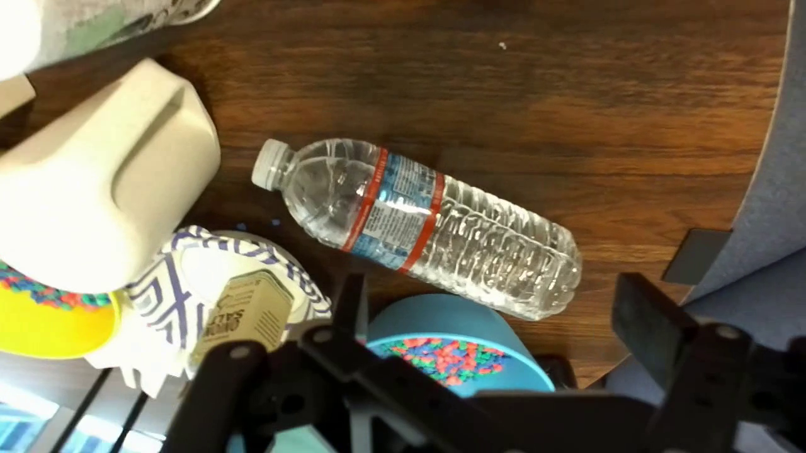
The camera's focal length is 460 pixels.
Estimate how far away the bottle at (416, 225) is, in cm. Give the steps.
Actual span ≈ 5.3 cm
Endpoints: (399, 271), (436, 172)
Span in pixels = √((436 - 399)² + (271 - 172)²) = 106 px
Depth = focal length × actual span / span in pixels = 460 × 5.3 / 106 = 23.0 cm
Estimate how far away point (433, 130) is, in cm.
27.4
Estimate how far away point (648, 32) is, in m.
0.226
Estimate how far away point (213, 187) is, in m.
0.323
